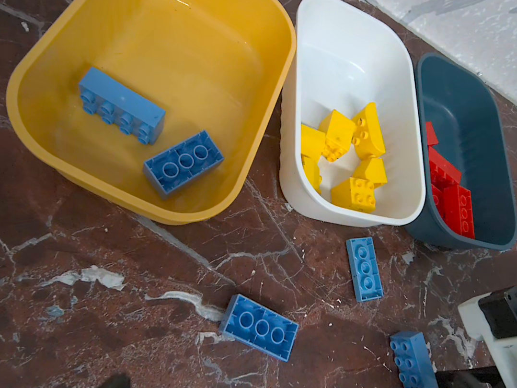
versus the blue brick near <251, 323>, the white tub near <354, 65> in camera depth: farther
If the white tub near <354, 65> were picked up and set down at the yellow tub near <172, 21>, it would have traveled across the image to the left.
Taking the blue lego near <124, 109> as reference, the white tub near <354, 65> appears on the right side in the photo.
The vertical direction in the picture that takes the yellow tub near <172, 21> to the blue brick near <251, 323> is down.
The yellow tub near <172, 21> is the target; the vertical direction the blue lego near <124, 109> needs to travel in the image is up.
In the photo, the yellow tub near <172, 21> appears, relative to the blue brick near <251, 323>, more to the left.
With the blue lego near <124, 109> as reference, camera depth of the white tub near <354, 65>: farther.
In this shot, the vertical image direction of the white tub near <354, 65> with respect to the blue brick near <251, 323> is up.
